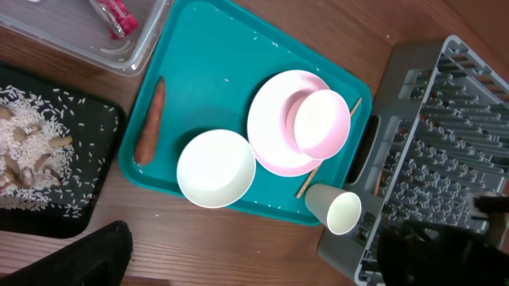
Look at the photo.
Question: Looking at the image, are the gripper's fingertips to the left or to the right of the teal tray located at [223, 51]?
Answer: right

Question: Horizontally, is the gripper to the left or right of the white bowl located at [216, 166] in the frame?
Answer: right

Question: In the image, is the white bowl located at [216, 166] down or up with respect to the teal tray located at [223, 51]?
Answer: down

